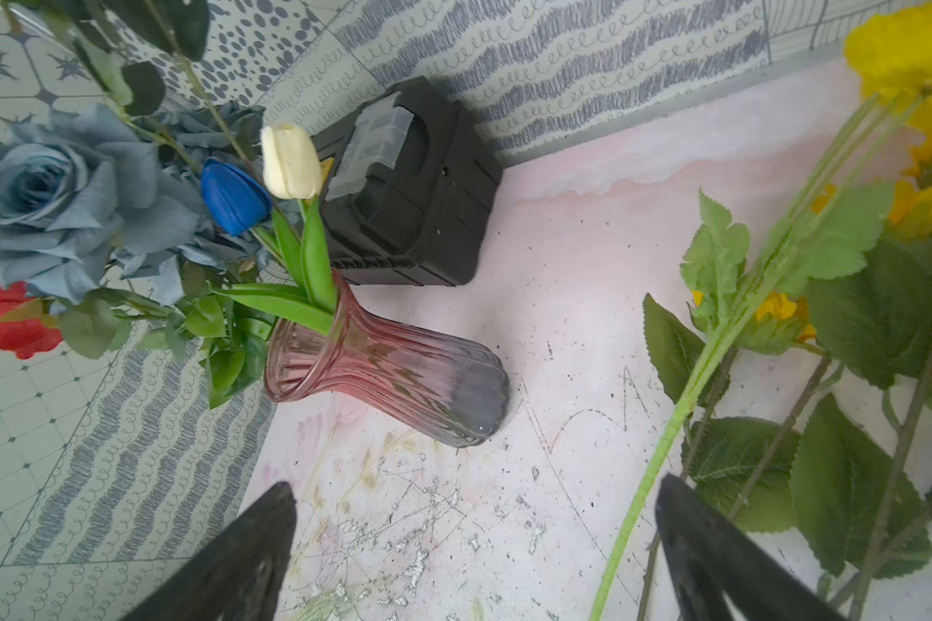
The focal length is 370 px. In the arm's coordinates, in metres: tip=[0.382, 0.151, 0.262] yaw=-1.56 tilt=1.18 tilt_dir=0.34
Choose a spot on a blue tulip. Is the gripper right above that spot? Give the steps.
Blue tulip: at (235, 196)
Where the gripper would land: (690, 543)
Gap right in the picture ≈ -0.153 m
Gap up in the picture ≈ 0.164 m
Picture right, in the arm's axes = (cos(yaw), sin(yaw)) = (cos(-1.56), sin(-1.56)) = (0.011, -1.000)
Picture up, in the arm's axes = (-sin(yaw), cos(yaw)) = (1.000, 0.011)
Move = gap right * picture right + gap up * picture up = -0.153 * (0.011, -1.000) + 0.164 * (1.000, 0.011) = (0.162, 0.155) m
New position = tip + move = (0.382, 0.151) + (0.162, 0.155) = (0.544, 0.306) m
Length of the move = sqrt(0.162^2 + 0.155^2) = 0.224 m
Lined up (within 0.02 m)? 0.224 >= 0.02, so no
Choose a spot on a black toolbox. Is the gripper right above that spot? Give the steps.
Black toolbox: at (407, 229)
Where the gripper would land: (690, 543)
Gap right in the picture ≈ -0.180 m
Gap up in the picture ≈ 0.274 m
Picture right, in the arm's axes = (cos(yaw), sin(yaw)) = (cos(-1.56), sin(-1.56)) = (0.011, -1.000)
Picture up, in the arm's axes = (-sin(yaw), cos(yaw)) = (1.000, 0.011)
Move = gap right * picture right + gap up * picture up = -0.180 * (0.011, -1.000) + 0.274 * (1.000, 0.011) = (0.272, 0.183) m
New position = tip + move = (0.382, 0.151) + (0.272, 0.183) = (0.654, 0.334) m
Length of the move = sqrt(0.272^2 + 0.183^2) = 0.328 m
Lined up (within 0.02 m)? 0.328 >= 0.02, so no
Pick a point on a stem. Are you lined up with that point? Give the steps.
Stem: at (745, 495)
Where the gripper would land: (690, 543)
Gap right in the picture ≈ 0.044 m
Gap up in the picture ≈ 0.022 m
Picture right, in the arm's axes = (cos(yaw), sin(yaw)) = (cos(-1.56), sin(-1.56)) = (0.011, -1.000)
Picture up, in the arm's axes = (-sin(yaw), cos(yaw)) = (1.000, 0.011)
Move = gap right * picture right + gap up * picture up = 0.044 * (0.011, -1.000) + 0.022 * (1.000, 0.011) = (0.022, -0.044) m
New position = tip + move = (0.382, 0.151) + (0.022, -0.044) = (0.404, 0.107) m
Length of the move = sqrt(0.022^2 + (-0.044)^2) = 0.049 m
Lined up (within 0.02 m)? 0.049 >= 0.02, so no
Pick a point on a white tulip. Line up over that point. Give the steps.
White tulip: at (290, 162)
Where the gripper would land: (690, 543)
Gap right in the picture ≈ -0.116 m
Gap up in the picture ≈ 0.178 m
Picture right, in the arm's axes = (cos(yaw), sin(yaw)) = (cos(-1.56), sin(-1.56)) = (0.011, -1.000)
Picture up, in the arm's axes = (-sin(yaw), cos(yaw)) = (1.000, 0.011)
Move = gap right * picture right + gap up * picture up = -0.116 * (0.011, -1.000) + 0.178 * (1.000, 0.011) = (0.177, 0.118) m
New position = tip + move = (0.382, 0.151) + (0.177, 0.118) = (0.559, 0.269) m
Length of the move = sqrt(0.177^2 + 0.118^2) = 0.213 m
Lined up to begin with (within 0.02 m)? 0.213 >= 0.02, so no
